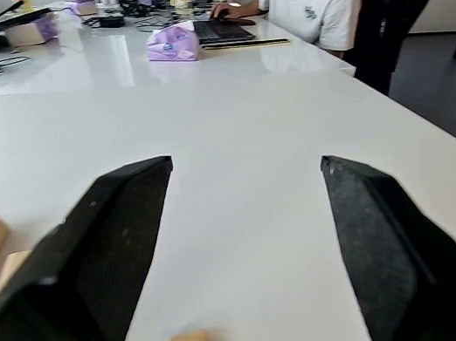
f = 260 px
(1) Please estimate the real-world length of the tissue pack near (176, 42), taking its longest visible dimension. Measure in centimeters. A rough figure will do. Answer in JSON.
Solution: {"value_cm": 12}
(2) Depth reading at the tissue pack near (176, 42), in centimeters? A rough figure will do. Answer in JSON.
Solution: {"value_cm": 63}
